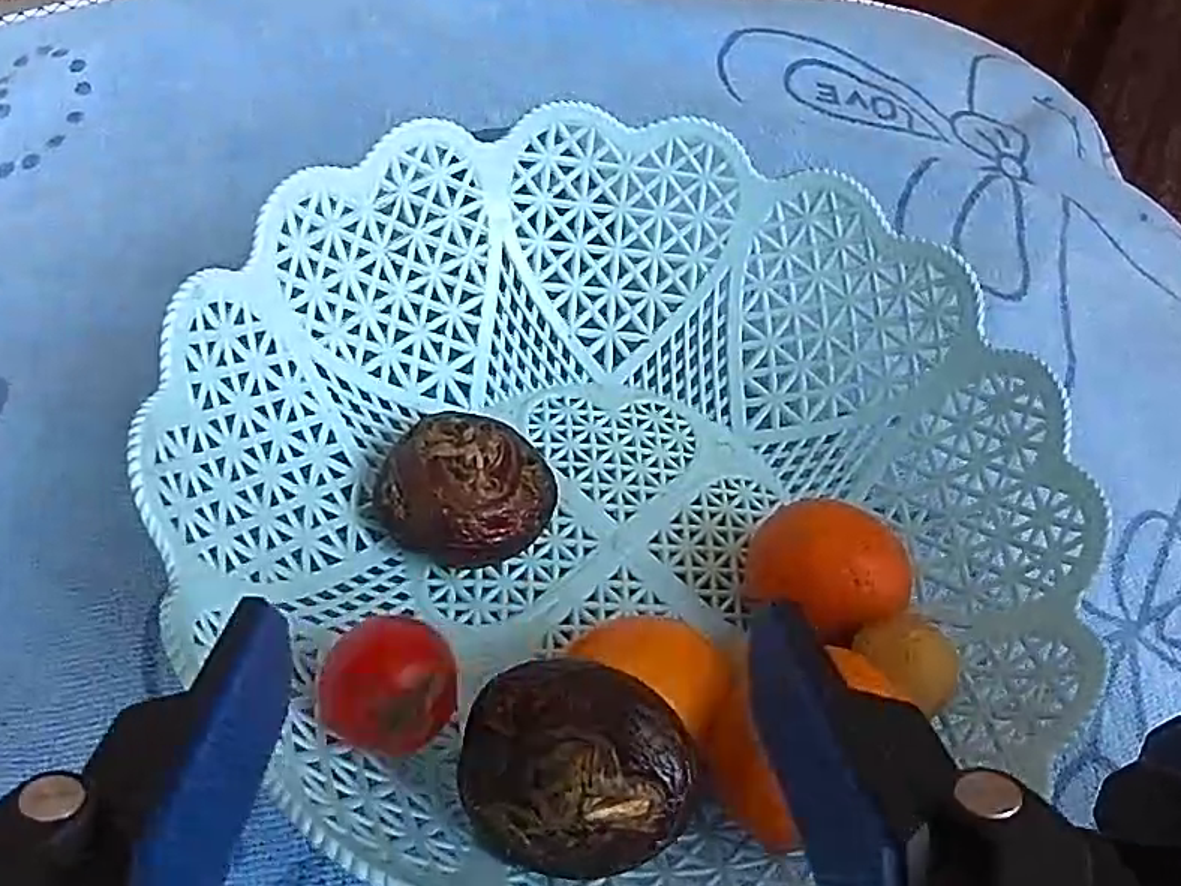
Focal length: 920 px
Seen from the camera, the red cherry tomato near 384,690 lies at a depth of 6.2 in.
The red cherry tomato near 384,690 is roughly 1.0 in across.
